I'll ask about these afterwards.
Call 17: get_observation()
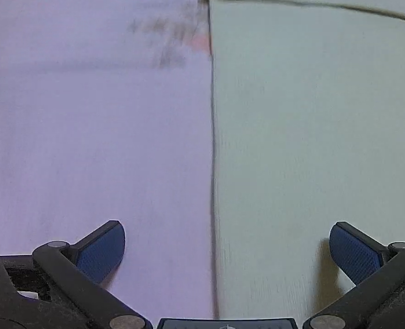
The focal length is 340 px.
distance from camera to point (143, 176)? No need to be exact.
15 centimetres.
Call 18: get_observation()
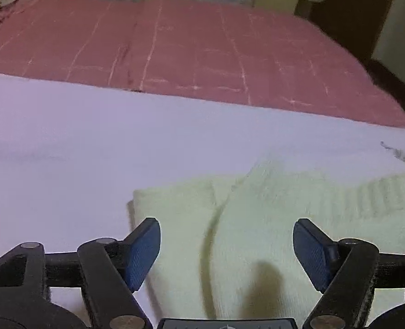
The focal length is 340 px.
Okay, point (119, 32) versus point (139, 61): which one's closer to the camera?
Point (139, 61).
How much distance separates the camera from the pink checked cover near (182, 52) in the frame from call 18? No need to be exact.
109 centimetres.
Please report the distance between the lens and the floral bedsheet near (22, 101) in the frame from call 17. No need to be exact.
19 centimetres.
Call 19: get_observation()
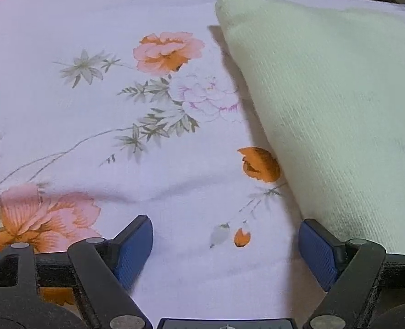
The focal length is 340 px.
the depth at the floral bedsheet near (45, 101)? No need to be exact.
21 centimetres.
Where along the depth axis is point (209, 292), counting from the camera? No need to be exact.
14 centimetres.
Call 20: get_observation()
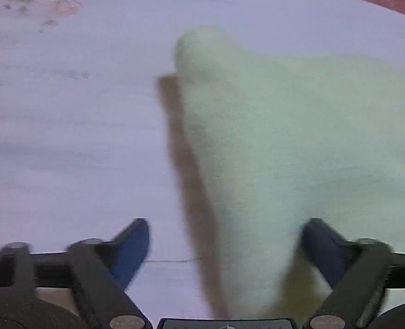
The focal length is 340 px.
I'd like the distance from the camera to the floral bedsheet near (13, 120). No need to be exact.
21 centimetres.
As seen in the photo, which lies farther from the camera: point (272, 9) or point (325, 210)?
Point (272, 9).
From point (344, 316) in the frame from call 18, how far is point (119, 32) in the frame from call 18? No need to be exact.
134 centimetres.
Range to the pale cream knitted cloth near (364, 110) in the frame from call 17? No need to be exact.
18 centimetres.
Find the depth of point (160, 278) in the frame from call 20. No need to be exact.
17 centimetres.
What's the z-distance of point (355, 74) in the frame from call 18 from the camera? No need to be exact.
128 centimetres.
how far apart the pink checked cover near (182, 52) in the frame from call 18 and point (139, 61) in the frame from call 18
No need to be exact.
17 centimetres.
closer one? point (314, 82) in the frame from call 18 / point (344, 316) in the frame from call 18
Point (344, 316) in the frame from call 18.
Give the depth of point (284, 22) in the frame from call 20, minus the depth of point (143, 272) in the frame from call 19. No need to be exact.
18 centimetres.
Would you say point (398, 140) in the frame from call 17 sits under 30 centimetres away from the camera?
Yes.
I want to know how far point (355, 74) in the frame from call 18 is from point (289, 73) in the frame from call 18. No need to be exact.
37 centimetres.
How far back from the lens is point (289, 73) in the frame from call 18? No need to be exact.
112 centimetres.
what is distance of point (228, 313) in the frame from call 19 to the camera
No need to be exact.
13 centimetres.
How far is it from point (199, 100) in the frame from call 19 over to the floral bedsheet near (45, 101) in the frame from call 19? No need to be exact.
11 centimetres.
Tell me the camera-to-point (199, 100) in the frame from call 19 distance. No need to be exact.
22 centimetres.
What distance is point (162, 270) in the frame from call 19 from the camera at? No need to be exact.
14 centimetres.
